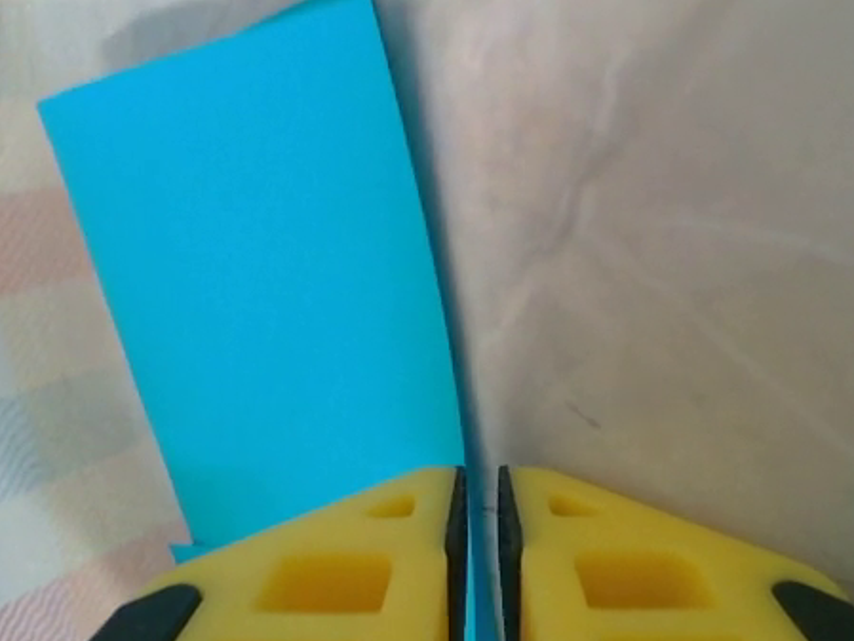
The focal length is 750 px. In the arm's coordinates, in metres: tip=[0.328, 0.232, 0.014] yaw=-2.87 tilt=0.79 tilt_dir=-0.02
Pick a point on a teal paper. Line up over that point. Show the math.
Teal paper: pixel (240, 181)
Going straight down, the gripper lands at: (506, 489)
Gap right in the picture ≈ -0.044 m
Gap up in the picture ≈ 0.036 m
Picture right, in the arm's axes = (cos(yaw), sin(yaw)) = (cos(-2.87), sin(-2.87)) = (-0.963, -0.268)
Picture up, in the arm's axes = (-sin(yaw), cos(yaw)) = (0.268, -0.963)
Move = gap right × picture right + gap up × picture up = -0.044 × (-0.963, -0.268) + 0.036 × (0.268, -0.963) = (0.052, -0.023) m
Goal = tip + move = (0.328, 0.232) + (0.052, -0.023) = (0.380, 0.209) m
Length of the move = √(0.052² + (-0.023)²) = 0.057 m
Lined up before moving (within 0.02 m)? 0.057 ≥ 0.02, so no
